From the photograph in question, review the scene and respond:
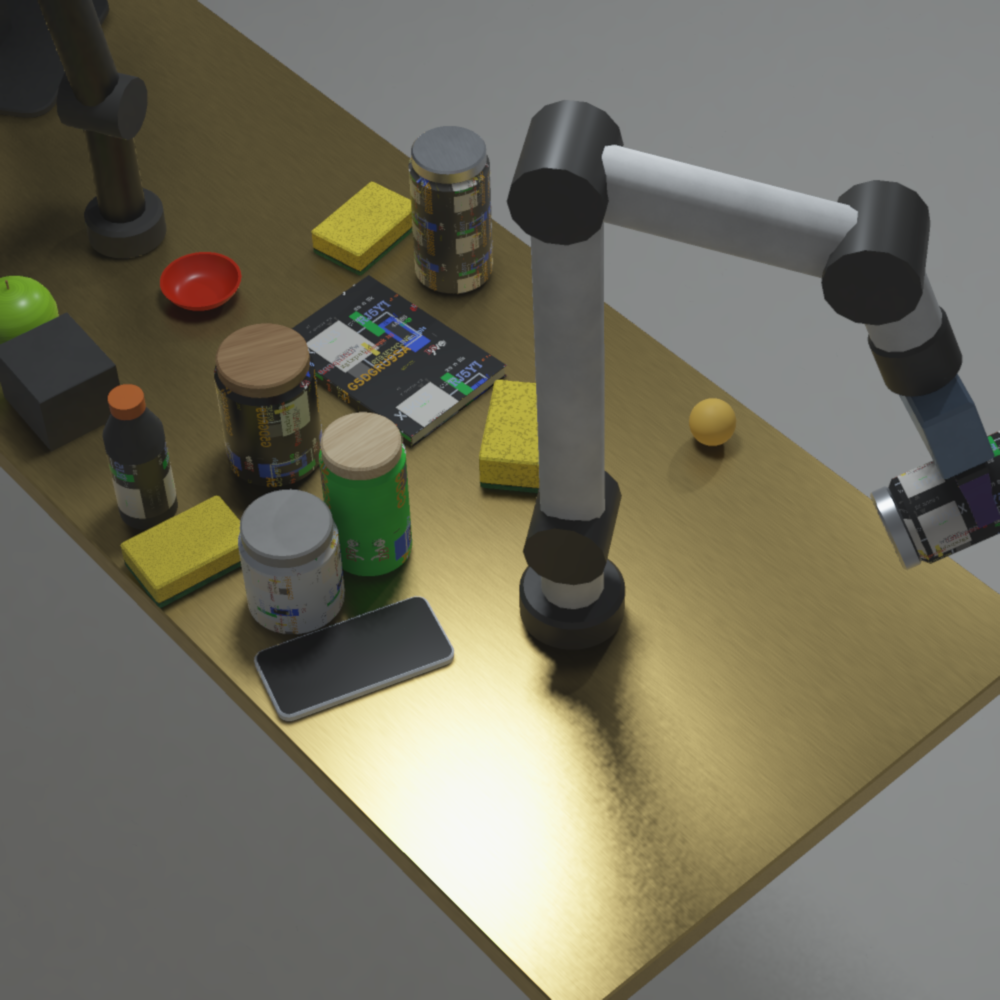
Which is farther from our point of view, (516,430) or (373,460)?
(516,430)

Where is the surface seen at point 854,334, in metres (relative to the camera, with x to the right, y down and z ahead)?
(0.553, -0.258, 3.415)

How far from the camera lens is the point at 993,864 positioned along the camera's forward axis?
2.767 meters

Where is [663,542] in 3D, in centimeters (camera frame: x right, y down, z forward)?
(14.3, 3.7, 191.6)

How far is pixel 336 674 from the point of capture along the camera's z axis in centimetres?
181.5

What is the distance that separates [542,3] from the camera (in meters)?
4.014

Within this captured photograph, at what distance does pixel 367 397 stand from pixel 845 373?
1.490 m

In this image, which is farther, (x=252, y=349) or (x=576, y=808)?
(x=252, y=349)

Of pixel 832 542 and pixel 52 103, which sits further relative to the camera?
pixel 52 103

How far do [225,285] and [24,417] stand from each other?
24.7 cm

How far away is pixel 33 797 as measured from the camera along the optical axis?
286.3cm

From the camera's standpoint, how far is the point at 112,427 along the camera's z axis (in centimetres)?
186.2

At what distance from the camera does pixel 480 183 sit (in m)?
2.042

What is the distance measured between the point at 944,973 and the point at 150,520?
125.5 cm

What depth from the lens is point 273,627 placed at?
72.69 inches

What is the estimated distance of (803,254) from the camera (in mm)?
1492

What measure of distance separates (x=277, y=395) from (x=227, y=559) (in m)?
0.148
